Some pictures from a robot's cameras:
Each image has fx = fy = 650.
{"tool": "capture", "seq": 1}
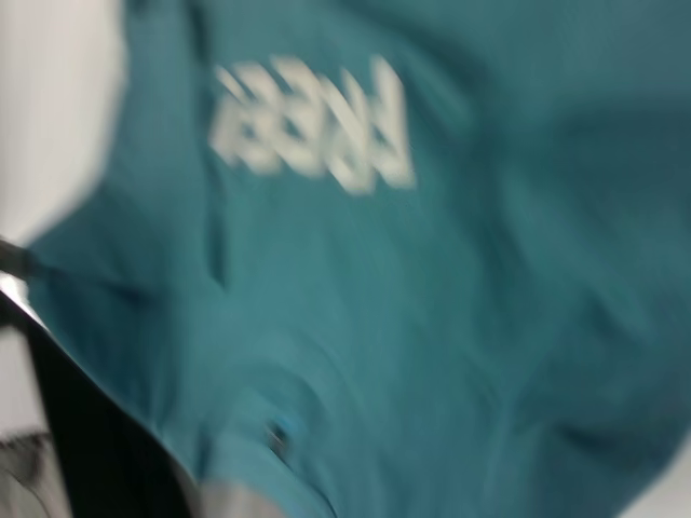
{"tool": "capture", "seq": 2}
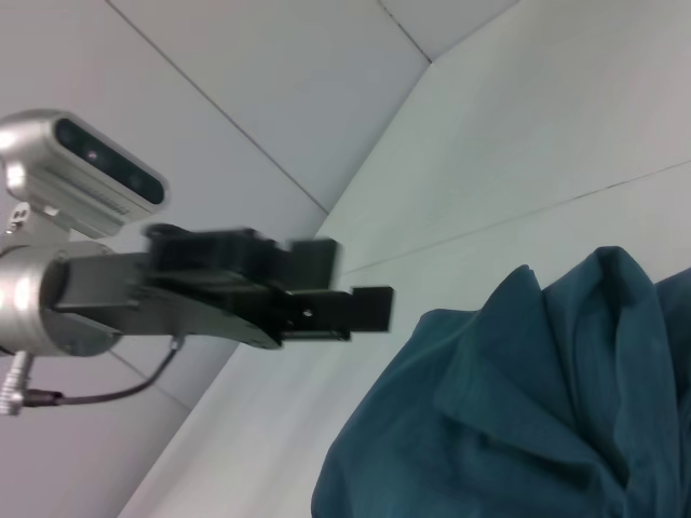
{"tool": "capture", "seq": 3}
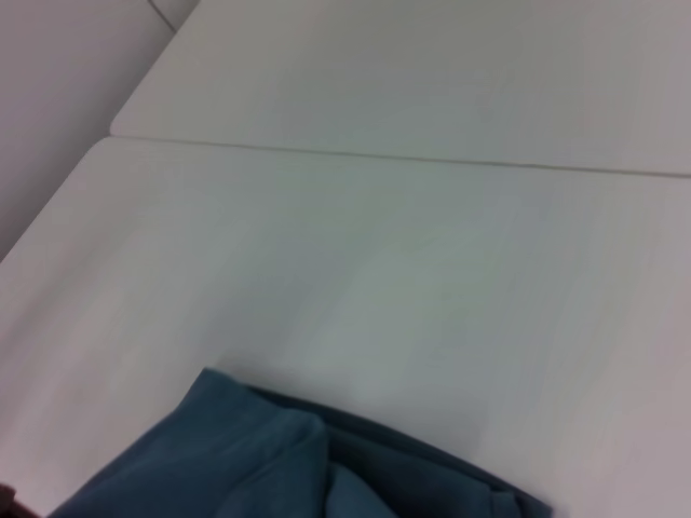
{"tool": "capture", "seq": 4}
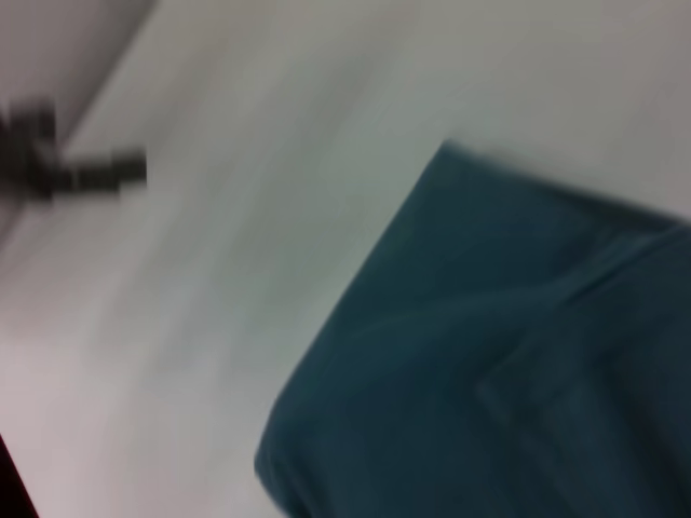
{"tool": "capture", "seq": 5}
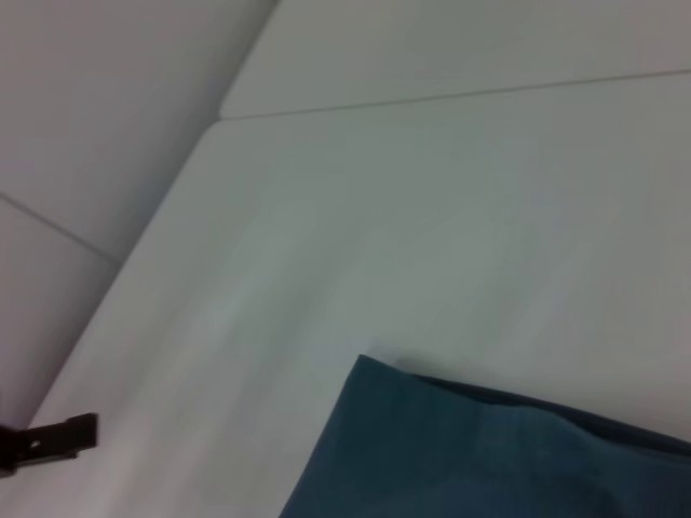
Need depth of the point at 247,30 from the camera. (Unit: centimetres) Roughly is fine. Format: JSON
{"estimate_cm": 87}
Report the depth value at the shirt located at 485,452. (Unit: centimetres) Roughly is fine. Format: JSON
{"estimate_cm": 34}
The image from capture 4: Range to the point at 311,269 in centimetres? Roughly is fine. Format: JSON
{"estimate_cm": 43}
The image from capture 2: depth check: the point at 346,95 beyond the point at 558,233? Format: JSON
{"estimate": true}
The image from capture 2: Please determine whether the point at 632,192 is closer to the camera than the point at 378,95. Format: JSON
{"estimate": true}
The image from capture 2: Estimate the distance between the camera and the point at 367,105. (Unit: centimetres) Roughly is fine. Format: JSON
{"estimate_cm": 121}
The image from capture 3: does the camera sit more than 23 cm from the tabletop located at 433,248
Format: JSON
{"estimate": true}
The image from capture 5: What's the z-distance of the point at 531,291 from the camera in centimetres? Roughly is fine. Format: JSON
{"estimate_cm": 38}
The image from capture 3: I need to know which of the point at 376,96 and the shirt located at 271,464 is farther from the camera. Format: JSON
{"estimate": "point at 376,96"}
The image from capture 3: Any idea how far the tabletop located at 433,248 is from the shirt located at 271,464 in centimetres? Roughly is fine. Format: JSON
{"estimate_cm": 18}
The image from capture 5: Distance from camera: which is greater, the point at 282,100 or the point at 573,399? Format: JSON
{"estimate": "point at 282,100"}
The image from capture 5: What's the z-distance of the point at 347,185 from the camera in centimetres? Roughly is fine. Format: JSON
{"estimate_cm": 56}
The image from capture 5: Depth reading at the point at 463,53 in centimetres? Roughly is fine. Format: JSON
{"estimate_cm": 54}
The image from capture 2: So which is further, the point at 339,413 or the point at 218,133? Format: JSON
{"estimate": "point at 218,133"}
